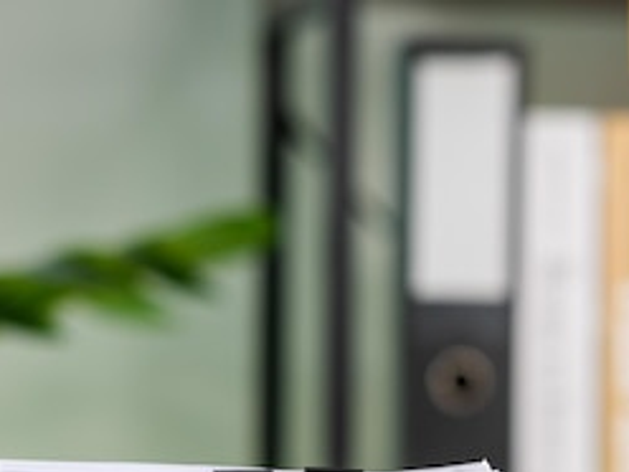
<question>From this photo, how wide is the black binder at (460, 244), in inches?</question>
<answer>3.5 inches, roughly.</answer>
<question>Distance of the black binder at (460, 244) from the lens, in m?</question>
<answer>It's roughly 2.690 metres from the lens.</answer>
